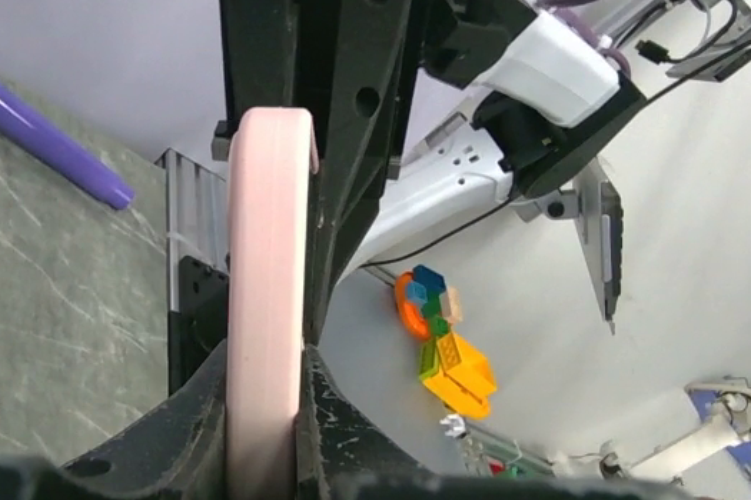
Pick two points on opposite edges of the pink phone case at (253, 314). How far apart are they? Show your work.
Real size ≈ 1.2 cm
Edge pixels: (228, 313), (301, 316)
Size in the image = √((301 - 228)² + (316 - 313)²) = 73 px
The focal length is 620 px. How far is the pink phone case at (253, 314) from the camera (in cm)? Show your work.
Depth = focal length · real size / size in the image = 620 · 1.2 / 73 = 10.2 cm
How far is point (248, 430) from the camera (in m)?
0.097
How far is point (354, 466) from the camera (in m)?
0.077
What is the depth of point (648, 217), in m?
1.341
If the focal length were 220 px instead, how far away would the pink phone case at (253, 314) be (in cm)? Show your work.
Depth = focal length · real size / size in the image = 220 · 1.2 / 73 = 3.6 cm
